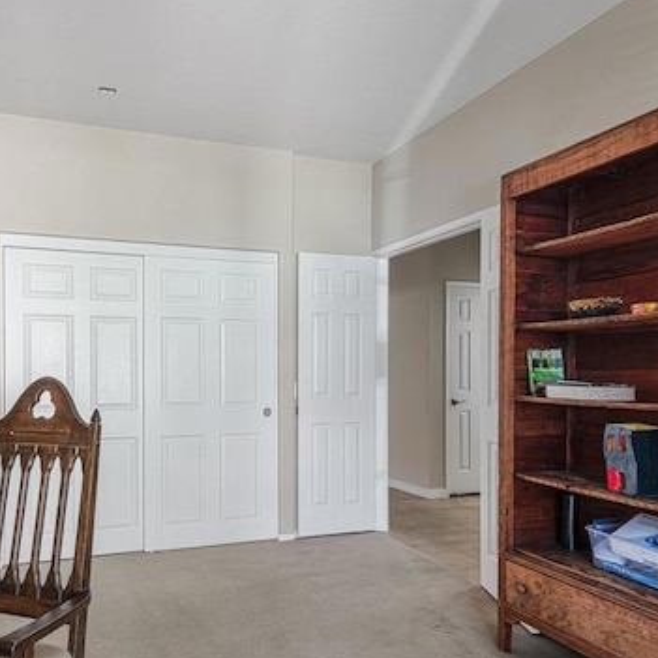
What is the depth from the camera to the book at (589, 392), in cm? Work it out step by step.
Edge pixels: (542, 389), (636, 393)
True span across the view ~ 37.3 cm
Span in pixels = sqrt((636 - 542)**2 + (393 - 389)**2) = 94 px
Focal length ~ 620 px
Depth = focal length * true span / span in pixels = 620 * 37.3 / 94 = 246.0 cm
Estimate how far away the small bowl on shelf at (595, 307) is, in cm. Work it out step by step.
Edge pixels: (567, 309), (623, 304)
True span across the view ~ 23.0 cm
Span in pixels = sqrt((623 - 567)**2 + (309 - 304)**2) = 56 px
Depth = focal length * true span / span in pixels = 620 * 23.0 / 56 = 254.6 cm
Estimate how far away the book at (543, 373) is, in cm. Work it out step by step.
Edge pixels: (536, 348), (536, 394)
True span across the view ~ 20.8 cm
Span in pixels = 394 - 348 = 46 px
Depth = focal length * true span / span in pixels = 620 * 20.8 / 46 = 280.3 cm
